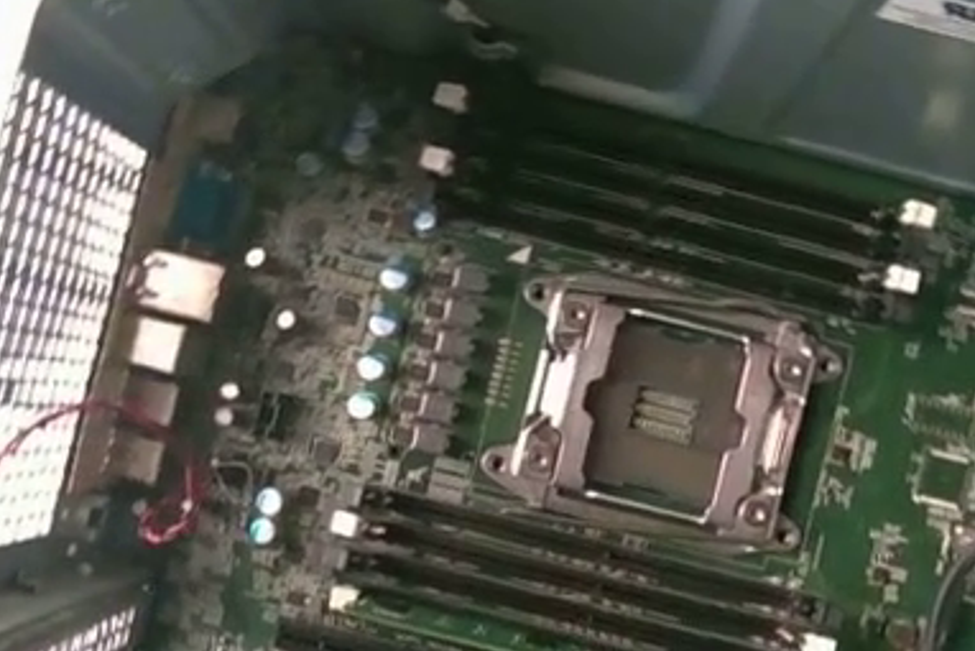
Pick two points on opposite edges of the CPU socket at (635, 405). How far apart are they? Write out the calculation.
True size ≈ 8.4 cm
Opposite edges: (535, 382), (795, 444)
Apparent size = √((795 - 535)² + (444 - 382)²) = 267 px
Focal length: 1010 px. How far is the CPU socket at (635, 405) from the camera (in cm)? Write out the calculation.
Depth = focal length · true size / apparent size = 1010 · 8.4 / 267 = 31.8 cm
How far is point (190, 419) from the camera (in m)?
0.321
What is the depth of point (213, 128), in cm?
30.1
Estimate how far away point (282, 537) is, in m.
0.322
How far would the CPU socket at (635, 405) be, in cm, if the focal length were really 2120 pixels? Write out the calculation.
Depth = focal length · true size / apparent size = 2120 · 8.4 / 267 = 66.7 cm
